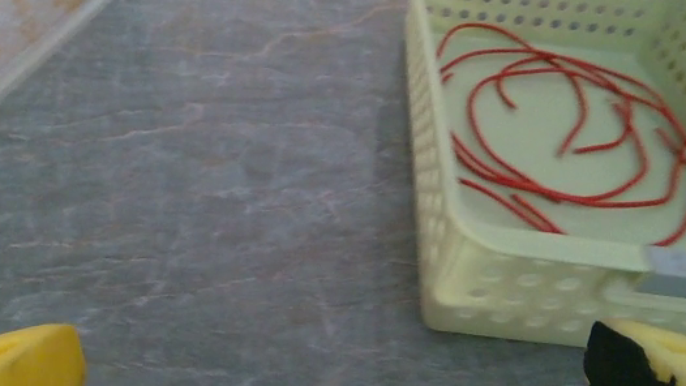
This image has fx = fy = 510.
In this wrist-cam shot, is the basket near column 656, row 21 right of the fingers? Answer yes or no. Answer: yes
Say the depth of the basket near column 656, row 21. A rough figure will do. Write numbers in words. Answer: thirty-nine centimetres
